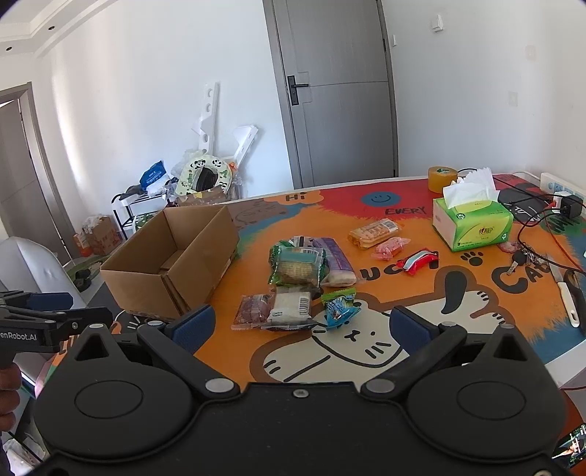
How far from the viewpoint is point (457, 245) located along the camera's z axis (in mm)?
405

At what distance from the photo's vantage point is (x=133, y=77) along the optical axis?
1.64 m

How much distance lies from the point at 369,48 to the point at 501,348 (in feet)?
7.19

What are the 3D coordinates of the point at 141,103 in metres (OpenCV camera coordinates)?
(-1.311, -1.136, 1.765)

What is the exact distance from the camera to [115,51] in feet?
4.86

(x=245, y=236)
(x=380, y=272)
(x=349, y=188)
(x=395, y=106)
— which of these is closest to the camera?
(x=380, y=272)

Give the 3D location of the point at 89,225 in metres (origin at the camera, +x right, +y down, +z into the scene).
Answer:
(-2.088, -0.163, 2.108)

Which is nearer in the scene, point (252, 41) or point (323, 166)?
point (252, 41)

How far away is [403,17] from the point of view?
3.911ft

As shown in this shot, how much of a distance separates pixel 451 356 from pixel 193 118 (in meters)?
2.25

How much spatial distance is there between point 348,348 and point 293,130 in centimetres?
192.6

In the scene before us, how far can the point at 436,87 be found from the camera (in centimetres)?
114.9

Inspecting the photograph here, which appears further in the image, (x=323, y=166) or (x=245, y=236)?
(x=323, y=166)

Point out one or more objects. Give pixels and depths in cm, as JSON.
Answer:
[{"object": "snacks", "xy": [304, 278], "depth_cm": 37.2}, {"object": "tissue box", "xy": [473, 227], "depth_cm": 38.6}]

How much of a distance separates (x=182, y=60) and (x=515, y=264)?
229.4 centimetres

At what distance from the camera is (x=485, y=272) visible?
36.0 centimetres

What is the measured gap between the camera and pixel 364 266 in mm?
428

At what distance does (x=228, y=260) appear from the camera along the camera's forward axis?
474 mm
